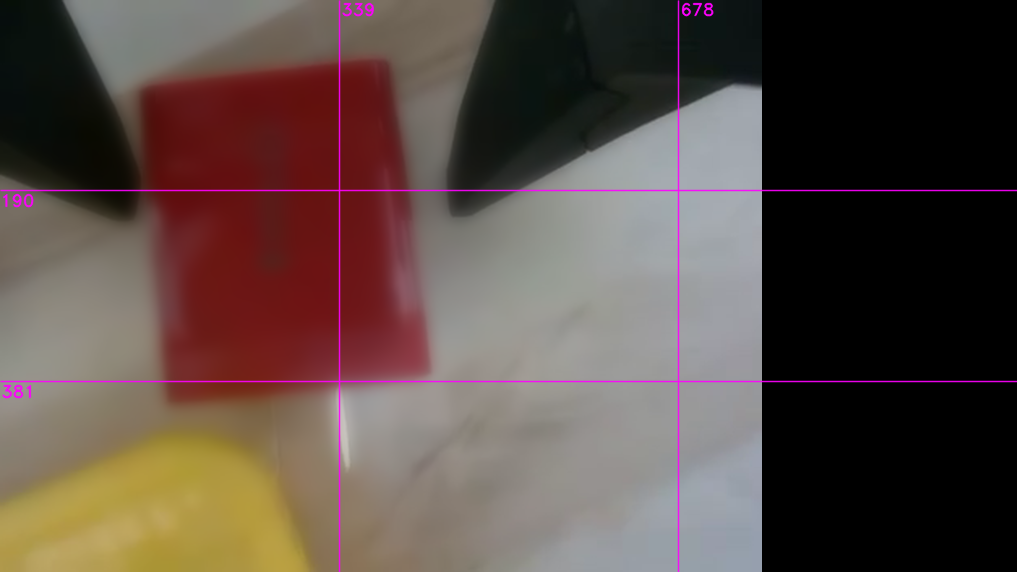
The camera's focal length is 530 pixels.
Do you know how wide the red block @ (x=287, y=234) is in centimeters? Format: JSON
{"estimate_cm": 4.4}

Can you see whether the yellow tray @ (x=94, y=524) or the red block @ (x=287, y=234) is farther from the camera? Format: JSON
{"estimate": "red block"}

